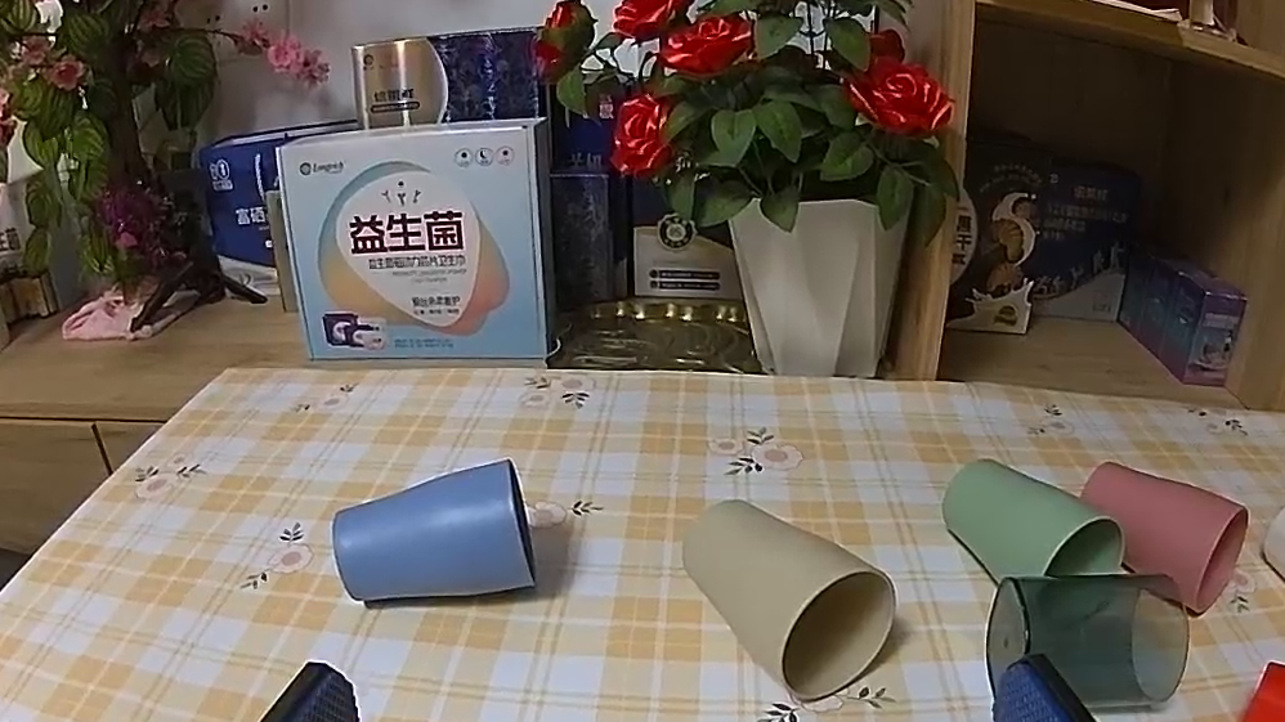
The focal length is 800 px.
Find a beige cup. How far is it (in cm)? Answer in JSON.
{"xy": [793, 595], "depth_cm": 34.8}
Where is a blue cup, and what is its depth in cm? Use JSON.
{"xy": [451, 537], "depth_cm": 40.3}
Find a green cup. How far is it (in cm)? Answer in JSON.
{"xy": [1015, 525], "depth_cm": 41.3}
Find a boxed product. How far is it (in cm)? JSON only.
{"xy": [415, 229], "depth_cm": 73.2}
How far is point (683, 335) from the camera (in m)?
0.846
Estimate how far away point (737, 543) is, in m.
0.408
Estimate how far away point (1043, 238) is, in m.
0.880
